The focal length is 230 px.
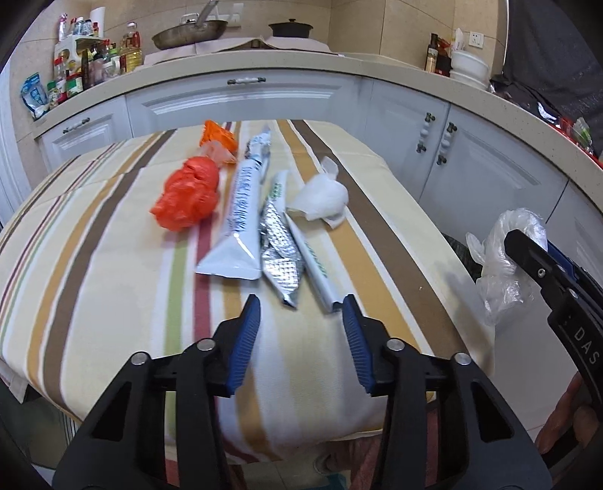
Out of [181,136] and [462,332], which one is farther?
[181,136]

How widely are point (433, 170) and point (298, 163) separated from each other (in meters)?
0.448

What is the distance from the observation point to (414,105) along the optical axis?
51.9 cm

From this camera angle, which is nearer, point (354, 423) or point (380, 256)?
point (354, 423)

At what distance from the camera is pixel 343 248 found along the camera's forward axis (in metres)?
0.183

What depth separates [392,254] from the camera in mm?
181

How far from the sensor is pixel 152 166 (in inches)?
11.03

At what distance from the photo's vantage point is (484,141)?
362 millimetres

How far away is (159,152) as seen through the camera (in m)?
0.321

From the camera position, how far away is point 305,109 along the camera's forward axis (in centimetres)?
71.3

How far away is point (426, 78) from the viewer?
42.1cm

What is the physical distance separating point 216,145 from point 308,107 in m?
0.607

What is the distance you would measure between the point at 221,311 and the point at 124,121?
748 millimetres

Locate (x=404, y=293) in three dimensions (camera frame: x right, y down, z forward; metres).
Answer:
(0.073, 0.036, 0.153)

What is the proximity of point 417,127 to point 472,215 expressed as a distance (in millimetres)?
288

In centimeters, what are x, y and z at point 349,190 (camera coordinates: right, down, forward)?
(5.1, -5.9, 24.9)

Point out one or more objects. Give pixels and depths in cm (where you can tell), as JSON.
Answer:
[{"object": "dark lidded pot", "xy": [290, 28]}, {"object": "speckled beige counter", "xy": [301, 65], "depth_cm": 57.9}, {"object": "striped cloth", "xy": [94, 264]}, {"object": "metal wok", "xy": [190, 32]}]

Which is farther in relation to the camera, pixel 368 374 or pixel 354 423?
pixel 354 423
